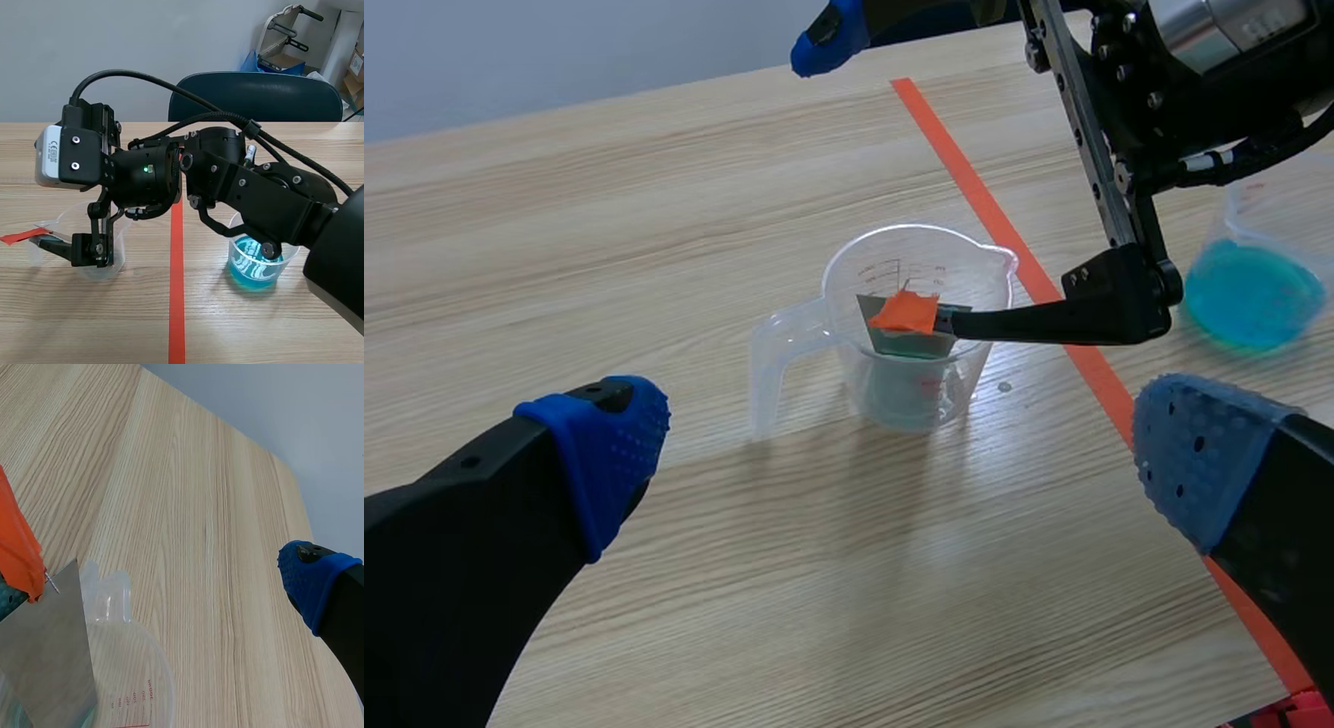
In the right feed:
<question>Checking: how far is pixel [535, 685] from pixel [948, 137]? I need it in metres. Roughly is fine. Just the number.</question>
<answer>0.47</answer>
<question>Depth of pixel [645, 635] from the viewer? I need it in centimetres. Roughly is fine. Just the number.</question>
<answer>28</answer>
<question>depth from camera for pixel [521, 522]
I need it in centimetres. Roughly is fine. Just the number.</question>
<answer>8</answer>
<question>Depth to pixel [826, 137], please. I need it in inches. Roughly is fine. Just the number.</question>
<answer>20</answer>
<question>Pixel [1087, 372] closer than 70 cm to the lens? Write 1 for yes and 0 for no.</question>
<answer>1</answer>
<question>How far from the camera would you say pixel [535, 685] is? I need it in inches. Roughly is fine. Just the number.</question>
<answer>11</answer>
